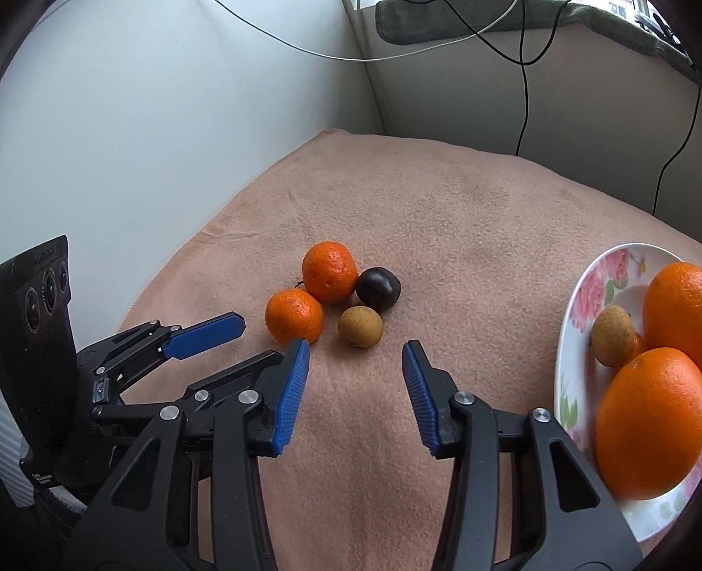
How much further from the lens than the white flowered plate at [583, 299] is the spot at [130, 343]?
2.9 cm
Tell me how far it is between the brown fruit at [359, 327] and the spot at [130, 343].
15.3 cm
Looking at this photo, is the spot at [497, 159] or the brown fruit at [359, 327] farther from where the picture was taken?
the spot at [497, 159]
What distance is the spot at [492, 168] from the camera at?
21.4 cm
Let me check the distance from the white flowered plate at [583, 299] to the spot at [394, 271].
12.3 cm
